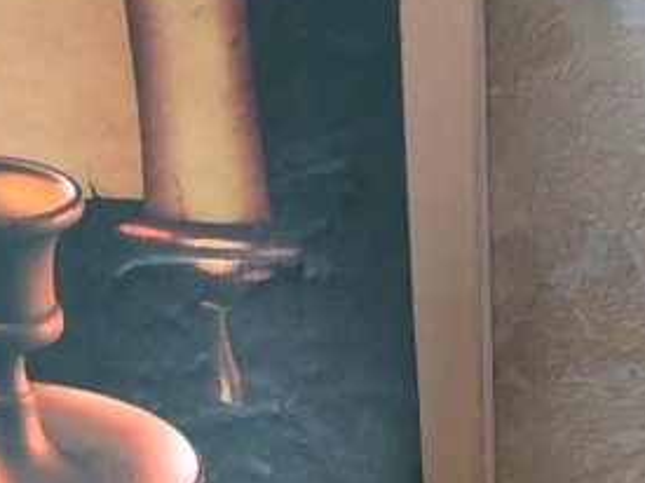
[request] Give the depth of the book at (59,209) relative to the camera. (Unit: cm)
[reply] 8.7 centimeters
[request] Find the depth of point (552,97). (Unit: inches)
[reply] 3.2 inches
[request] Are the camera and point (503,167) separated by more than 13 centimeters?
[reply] no
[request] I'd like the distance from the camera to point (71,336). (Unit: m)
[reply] 0.090 meters
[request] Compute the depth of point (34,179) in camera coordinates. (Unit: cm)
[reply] 8.7 centimeters
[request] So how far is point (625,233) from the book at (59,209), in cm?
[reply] 5.1 centimeters
